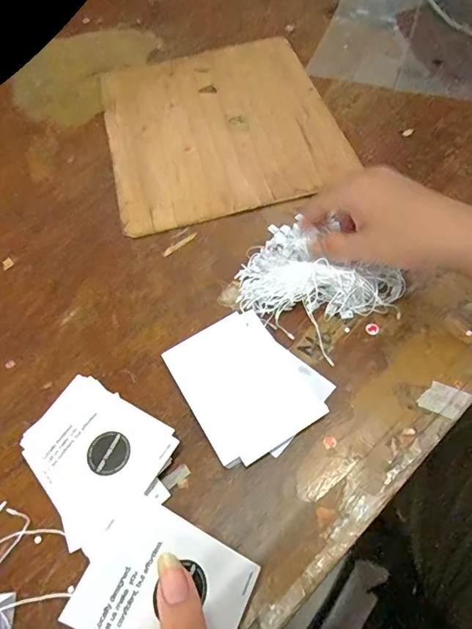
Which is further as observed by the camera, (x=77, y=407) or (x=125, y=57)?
(x=125, y=57)

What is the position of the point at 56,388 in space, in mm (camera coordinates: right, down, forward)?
(-144, 59, 352)

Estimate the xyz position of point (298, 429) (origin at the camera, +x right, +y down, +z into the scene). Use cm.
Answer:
(4.4, 8.1, 31.0)

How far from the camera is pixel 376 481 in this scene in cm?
29.5

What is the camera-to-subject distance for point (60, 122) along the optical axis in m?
0.527

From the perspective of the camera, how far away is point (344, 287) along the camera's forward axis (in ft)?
1.135

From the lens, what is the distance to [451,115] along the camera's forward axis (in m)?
0.478

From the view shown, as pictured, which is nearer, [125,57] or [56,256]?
[56,256]

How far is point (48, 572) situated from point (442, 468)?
1.357 feet

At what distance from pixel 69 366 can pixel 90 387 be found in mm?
41

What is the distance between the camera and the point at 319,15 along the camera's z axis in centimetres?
60.9

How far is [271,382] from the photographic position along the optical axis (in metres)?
0.332

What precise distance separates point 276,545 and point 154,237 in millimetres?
283

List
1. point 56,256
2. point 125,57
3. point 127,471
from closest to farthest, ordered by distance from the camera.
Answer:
point 127,471, point 56,256, point 125,57

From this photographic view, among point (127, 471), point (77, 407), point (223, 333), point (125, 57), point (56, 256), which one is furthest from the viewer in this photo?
point (125, 57)

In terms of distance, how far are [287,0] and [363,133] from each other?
0.969 ft

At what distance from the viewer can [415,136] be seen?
476mm

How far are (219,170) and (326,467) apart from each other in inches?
12.07

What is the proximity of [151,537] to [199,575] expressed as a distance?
3.5 cm

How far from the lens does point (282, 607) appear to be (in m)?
0.264

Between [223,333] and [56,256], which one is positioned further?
[56,256]

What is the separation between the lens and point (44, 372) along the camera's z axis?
36.0 cm

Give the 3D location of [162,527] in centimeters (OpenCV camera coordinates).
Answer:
(-3.8, 10.9, 22.5)
